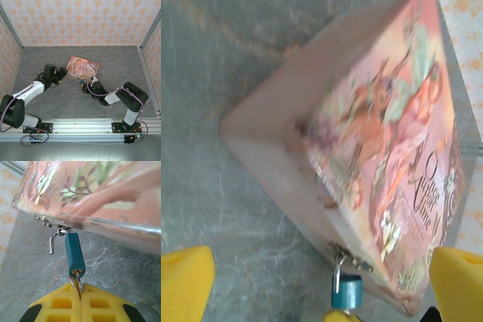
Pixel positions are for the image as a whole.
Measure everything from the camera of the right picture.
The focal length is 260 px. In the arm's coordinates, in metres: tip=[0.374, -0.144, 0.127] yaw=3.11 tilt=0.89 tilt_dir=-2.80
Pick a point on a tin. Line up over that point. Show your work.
Tin: pixel (375, 154)
Where the gripper would land: (189, 198)
Offset right in the picture: about 0.080 m
Offset up in the picture: about 0.027 m
Picture right, in the arm's axes = (cos(yaw), sin(yaw)) = (cos(3.11), sin(3.11)) = (-1.000, 0.032)
Picture up, in the arm's axes = (-sin(yaw), cos(yaw)) = (-0.032, -1.000)
Move = offset right * picture right + offset up * picture up = 0.080 * (-1.000, 0.032) + 0.027 * (-0.032, -1.000) = (-0.081, -0.024) m
New position = tip + move = (0.374, -0.144) + (-0.081, -0.024) = (0.293, -0.168) m
Length of the move = sqrt((-0.081)^2 + (-0.024)^2) = 0.084 m
Lined up before the move (within 0.02 m)? 0.084 >= 0.02, so no
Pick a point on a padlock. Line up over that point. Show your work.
Padlock: pixel (346, 292)
Where the gripper would land: (189, 198)
Offset right in the picture: about 0.090 m
Offset up in the picture: about -0.089 m
Picture right, in the arm's axes = (cos(yaw), sin(yaw)) = (cos(3.11), sin(3.11)) = (-1.000, 0.032)
Picture up, in the arm's axes = (-sin(yaw), cos(yaw)) = (-0.032, -1.000)
Move = offset right * picture right + offset up * picture up = 0.090 * (-1.000, 0.032) + (-0.089) * (-0.032, -1.000) = (-0.087, 0.092) m
New position = tip + move = (0.374, -0.144) + (-0.087, 0.092) = (0.287, -0.052) m
Length of the move = sqrt((-0.087)^2 + 0.092^2) = 0.127 m
Lined up before the move (within 0.02 m)? 0.127 >= 0.02, so no
